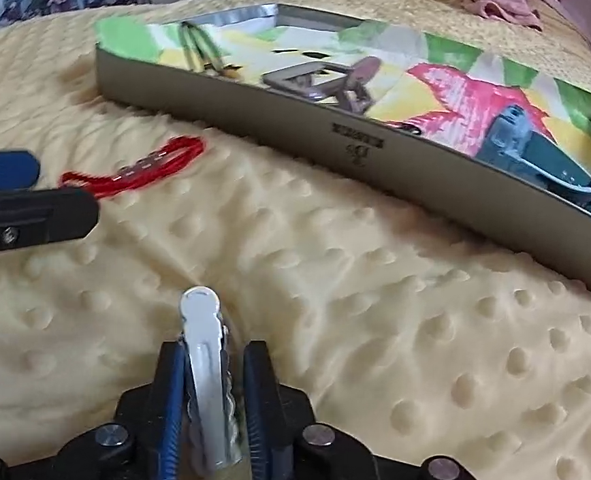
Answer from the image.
Operator: Tell me the distance from the camera to pixel (90, 410).
Robot: It's about 96 millimeters away.
Operator: Tell me the distance from the camera to pixel (530, 345).
Robot: It's about 121 millimeters away.
Operator: Tell me the distance from the camera to pixel (39, 349).
Robot: It's about 106 millimeters away.
Operator: Tell me the distance from the camera to pixel (80, 392).
Robot: It's about 100 millimeters away.
